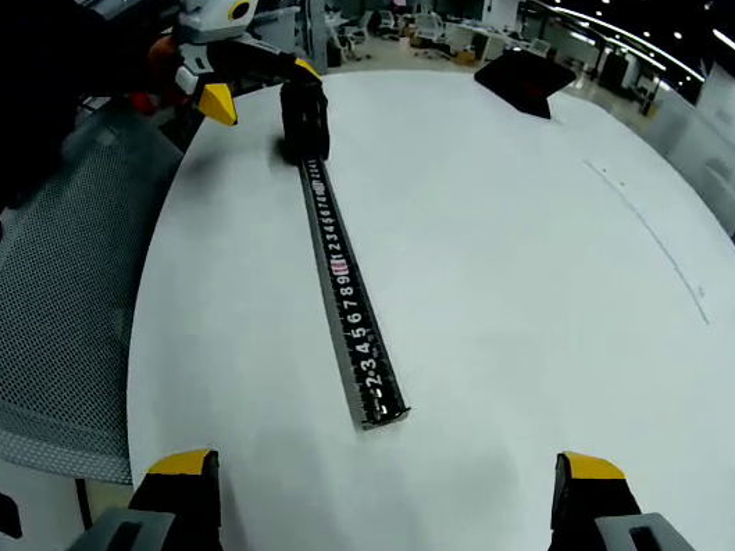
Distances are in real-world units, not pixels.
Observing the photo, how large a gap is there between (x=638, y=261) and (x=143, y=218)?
21.76 inches

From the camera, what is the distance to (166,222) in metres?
0.262

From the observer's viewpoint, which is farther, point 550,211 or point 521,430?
point 550,211

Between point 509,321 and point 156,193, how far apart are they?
0.421 meters

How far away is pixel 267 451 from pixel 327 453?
0.034 m

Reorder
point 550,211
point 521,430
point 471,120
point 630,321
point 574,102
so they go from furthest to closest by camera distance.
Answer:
point 574,102 → point 471,120 → point 550,211 → point 630,321 → point 521,430

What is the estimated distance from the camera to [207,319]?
186 millimetres

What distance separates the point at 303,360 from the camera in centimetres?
16.8

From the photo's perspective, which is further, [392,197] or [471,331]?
[392,197]

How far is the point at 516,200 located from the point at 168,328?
1.045 feet

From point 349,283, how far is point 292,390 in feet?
0.252

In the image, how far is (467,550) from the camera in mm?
97

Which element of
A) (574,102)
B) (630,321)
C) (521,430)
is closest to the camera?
(521,430)

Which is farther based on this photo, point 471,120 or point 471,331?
point 471,120

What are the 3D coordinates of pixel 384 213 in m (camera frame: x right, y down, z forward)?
(0.013, -0.053, 0.243)

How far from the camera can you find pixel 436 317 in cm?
18.3

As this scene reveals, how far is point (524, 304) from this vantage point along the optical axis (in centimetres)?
18.6

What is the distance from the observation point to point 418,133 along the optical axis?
333 mm

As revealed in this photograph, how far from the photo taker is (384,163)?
0.292 m

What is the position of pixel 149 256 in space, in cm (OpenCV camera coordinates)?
(-21.5, -2.6, 23.2)

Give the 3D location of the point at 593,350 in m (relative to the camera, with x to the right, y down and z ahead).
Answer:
(0.163, 0.050, 0.161)

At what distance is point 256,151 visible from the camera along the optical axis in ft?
1.085

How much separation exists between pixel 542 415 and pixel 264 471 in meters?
0.166
